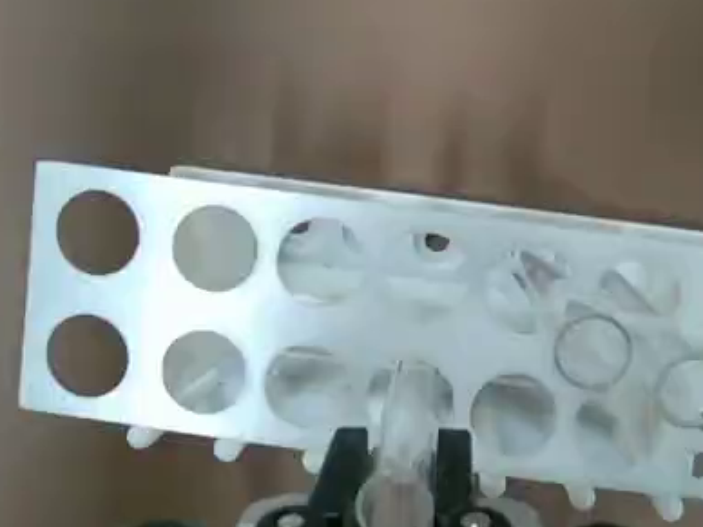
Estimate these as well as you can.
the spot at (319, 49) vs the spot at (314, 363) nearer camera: the spot at (314, 363)
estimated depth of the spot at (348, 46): 27.4 cm
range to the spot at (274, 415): 19.4 cm
